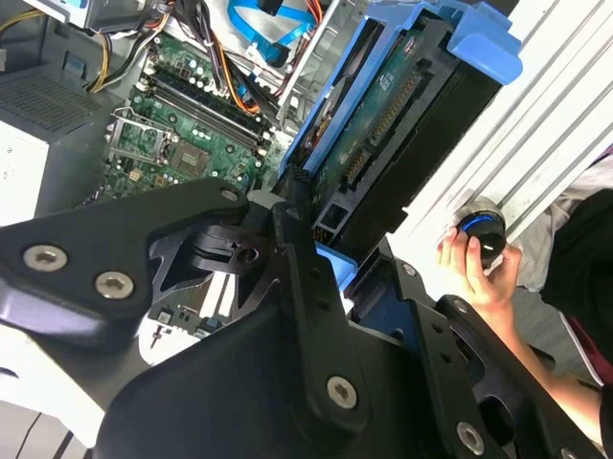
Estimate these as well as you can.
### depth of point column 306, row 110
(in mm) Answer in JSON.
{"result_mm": 433}

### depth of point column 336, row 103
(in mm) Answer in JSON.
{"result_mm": 158}

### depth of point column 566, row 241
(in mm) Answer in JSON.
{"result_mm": 733}

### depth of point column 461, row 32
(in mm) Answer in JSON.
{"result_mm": 91}

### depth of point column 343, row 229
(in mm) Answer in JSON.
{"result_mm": 124}

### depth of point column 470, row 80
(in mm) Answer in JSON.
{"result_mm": 97}

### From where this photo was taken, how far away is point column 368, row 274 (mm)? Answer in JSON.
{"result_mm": 131}

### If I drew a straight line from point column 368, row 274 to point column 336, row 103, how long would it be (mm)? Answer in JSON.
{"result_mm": 74}

